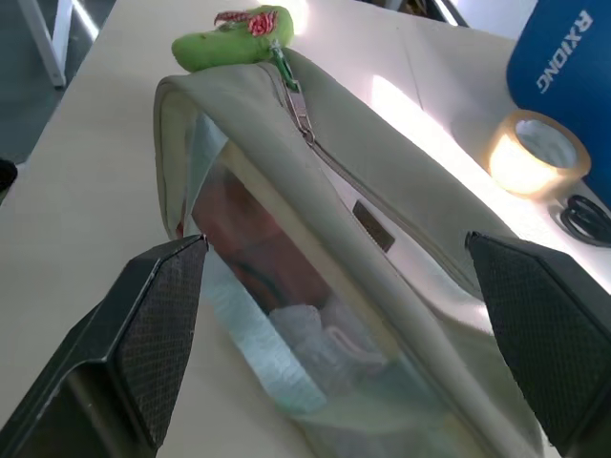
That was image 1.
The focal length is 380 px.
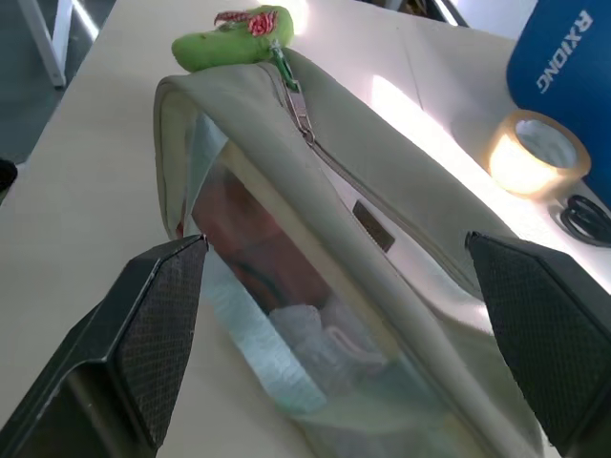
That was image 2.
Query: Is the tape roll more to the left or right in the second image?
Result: right
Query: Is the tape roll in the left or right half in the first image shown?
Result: right
